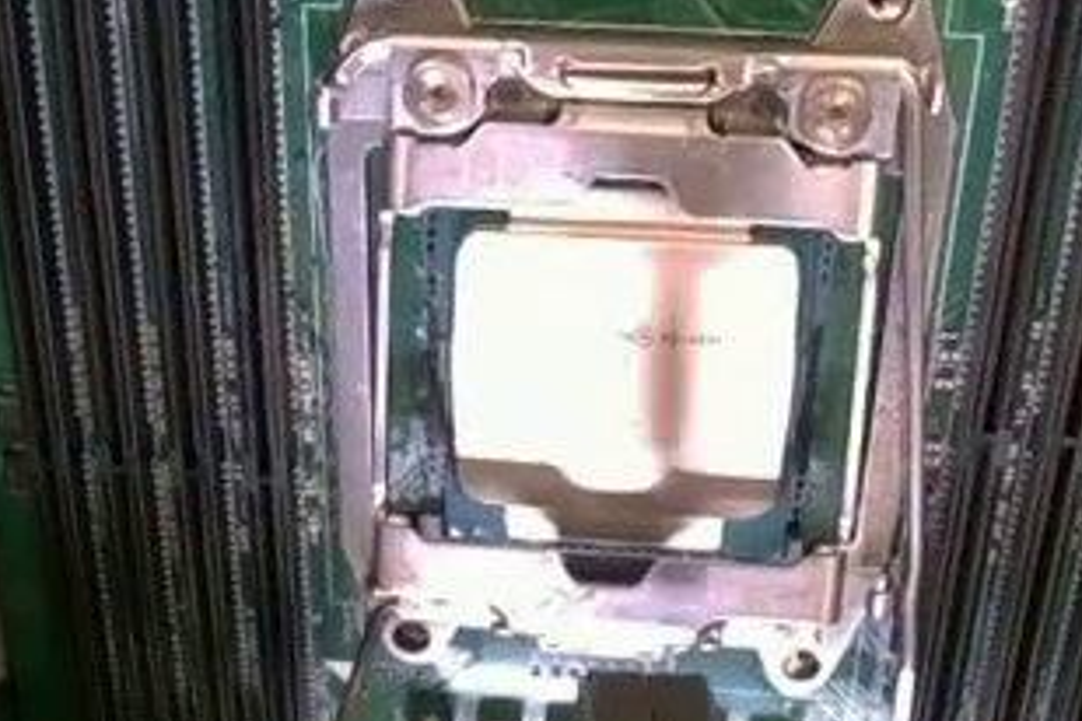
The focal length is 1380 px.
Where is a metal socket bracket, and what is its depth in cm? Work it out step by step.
Location: (744, 131)
Opposite edges: (334, 305), (925, 326)
Span in the image = √((925 - 334)² + (326 - 305)²) = 591 px
True span ≈ 7.6 cm
Depth = focal length × true span / span in the image = 1380 × 7.6 / 591 = 17.7 cm
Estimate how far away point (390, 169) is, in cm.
16.9
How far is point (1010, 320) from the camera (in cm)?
17.3
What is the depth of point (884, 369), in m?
0.18
